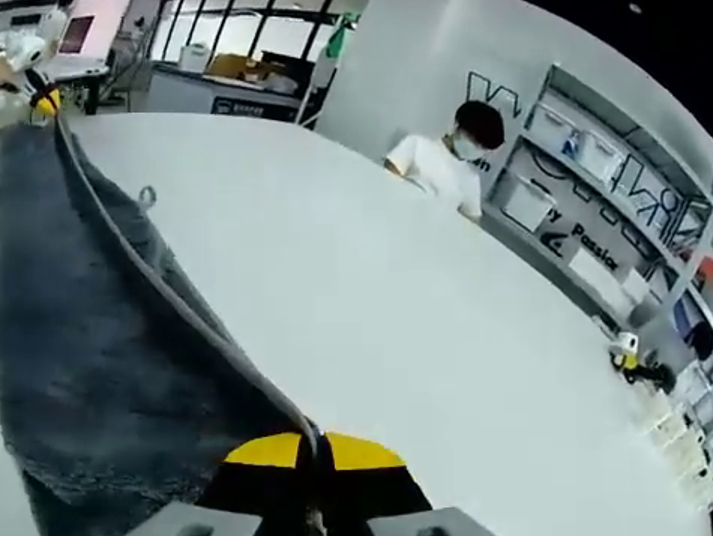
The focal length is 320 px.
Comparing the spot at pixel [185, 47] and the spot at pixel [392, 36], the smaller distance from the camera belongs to the spot at pixel [185, 47].
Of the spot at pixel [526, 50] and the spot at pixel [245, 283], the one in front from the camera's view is the spot at pixel [245, 283].
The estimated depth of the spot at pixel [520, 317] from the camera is fifty centimetres.
